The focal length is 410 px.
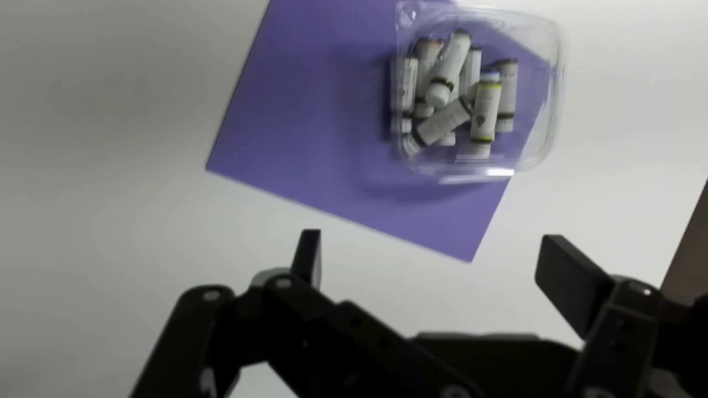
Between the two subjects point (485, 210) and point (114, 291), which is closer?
point (114, 291)

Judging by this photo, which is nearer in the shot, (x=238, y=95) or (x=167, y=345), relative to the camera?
(x=167, y=345)

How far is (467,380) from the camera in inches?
2.88

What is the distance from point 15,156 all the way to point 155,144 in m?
0.108

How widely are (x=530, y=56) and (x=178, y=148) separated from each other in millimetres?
391

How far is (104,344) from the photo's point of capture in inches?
15.60

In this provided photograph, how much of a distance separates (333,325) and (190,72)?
0.342m

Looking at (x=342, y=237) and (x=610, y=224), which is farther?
(x=610, y=224)

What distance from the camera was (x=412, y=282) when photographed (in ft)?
1.595

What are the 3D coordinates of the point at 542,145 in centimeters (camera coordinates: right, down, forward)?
(22.7, -6.8, 49.6)

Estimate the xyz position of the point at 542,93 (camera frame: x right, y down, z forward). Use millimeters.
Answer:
(220, -127, 479)

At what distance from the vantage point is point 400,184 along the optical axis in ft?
1.483

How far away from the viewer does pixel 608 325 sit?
9.2 centimetres

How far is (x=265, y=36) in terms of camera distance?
37.7cm

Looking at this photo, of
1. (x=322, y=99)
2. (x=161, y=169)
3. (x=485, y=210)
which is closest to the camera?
(x=161, y=169)

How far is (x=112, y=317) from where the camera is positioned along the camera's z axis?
392 mm

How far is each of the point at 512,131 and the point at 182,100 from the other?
1.174 feet

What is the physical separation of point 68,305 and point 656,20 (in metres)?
0.732

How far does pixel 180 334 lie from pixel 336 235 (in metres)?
0.351

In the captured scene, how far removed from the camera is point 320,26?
0.390 meters

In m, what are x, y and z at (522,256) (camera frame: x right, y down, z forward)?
(0.216, 0.073, 0.528)

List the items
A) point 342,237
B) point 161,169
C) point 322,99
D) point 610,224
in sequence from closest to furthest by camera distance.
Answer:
point 161,169, point 322,99, point 342,237, point 610,224

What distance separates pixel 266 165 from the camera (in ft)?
1.323
